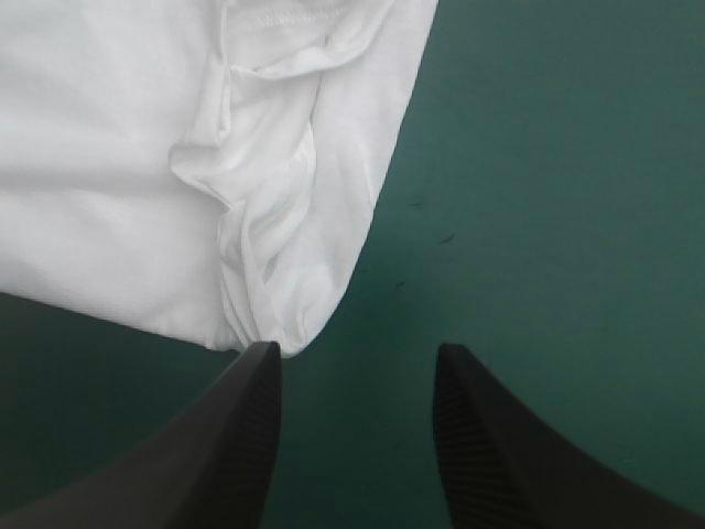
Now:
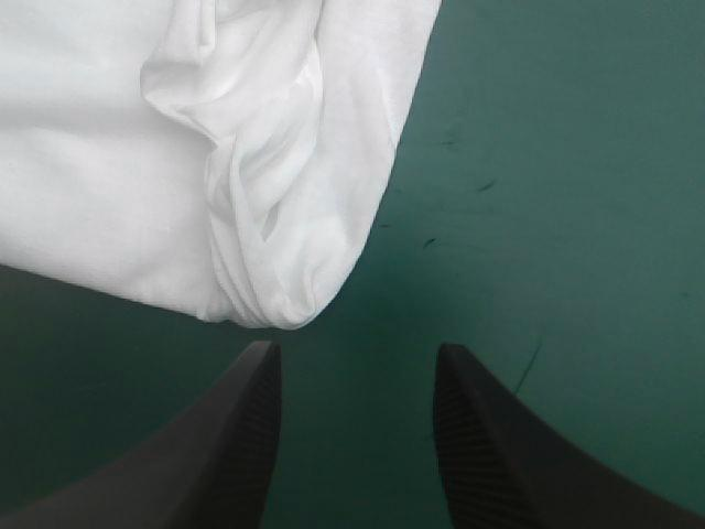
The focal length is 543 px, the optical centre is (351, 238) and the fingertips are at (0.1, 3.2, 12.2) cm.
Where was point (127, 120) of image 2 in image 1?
[153, 185]
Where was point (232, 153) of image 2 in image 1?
[243, 217]
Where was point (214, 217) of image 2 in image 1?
[225, 267]
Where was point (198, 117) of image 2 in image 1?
[214, 185]
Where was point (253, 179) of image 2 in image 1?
[259, 235]
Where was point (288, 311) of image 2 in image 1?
[283, 343]
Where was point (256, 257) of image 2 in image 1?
[259, 299]
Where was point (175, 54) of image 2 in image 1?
[200, 140]
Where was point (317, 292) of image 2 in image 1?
[308, 327]
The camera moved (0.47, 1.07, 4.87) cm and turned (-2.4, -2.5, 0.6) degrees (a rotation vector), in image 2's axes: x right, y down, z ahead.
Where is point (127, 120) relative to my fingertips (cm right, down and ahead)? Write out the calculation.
In image 1: (153, 185)
Lens distortion: small
Corrected for the turn = (153, 185) rotated by (2.4, 2.5, -0.6) degrees = (178, 165)
Shift in x = 178 - 127 = 51 px
Pixels from centre = 178 - 351 = -173 px
Depth = (focal length × move right - pixels from centre × move ahead) / shift = (543 × 0.47 - (-173) × 4.87) / 51 = (255.21 - (-842.51)) / 51 = 1097.72 / 51 = 21.5 cm
Right of the camera = (x - centre x) × depth / focal length = (127 - 351) × 21.5 / 543 = -8.9 cm
Down from the camera = (y - centre y) × depth / focal length = (120 - 238) × 21.5 / 543 = -4.7 cm
Offset = (right, down, depth) - fingertips = (-8.9, -4.7, 21.5) - (0.1, 3.2, 12.2) = (-9.0, -7.9, 9.3) cm
Between the fingers? no
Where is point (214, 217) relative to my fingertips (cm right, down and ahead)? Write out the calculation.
In image 1: (225, 267)
Lens distortion: small
Corrected for the turn = (225, 267) rotated by (2.4, 2.5, -0.6) degrees = (250, 245)
Shift in x = 250 - 214 = 36 px
Pixels from centre = 250 - 351 = -101 px
Depth = (focal length × move right - pixels from centre × move ahead) / shift = (543 × 0.47 - (-101) × 4.87) / 36 = (255.21 - (-491.87)) / 36 = 747.08 / 36 = 20.8 cm
Right of the camera = (x - centre x) × depth / focal length = (214 - 351) × 20.8 / 543 = -5.2 cm
Down from the camera = (y - centre y) × depth / focal length = (217 - 238) × 20.8 / 543 = -0.8 cm
Offset = (right, down, depth) - fingertips = (-5.2, -0.8, 20.8) - (0.1, 3.2, 12.2) = (-5.3, -4.0, 8.6) cm
Between the fingers? no
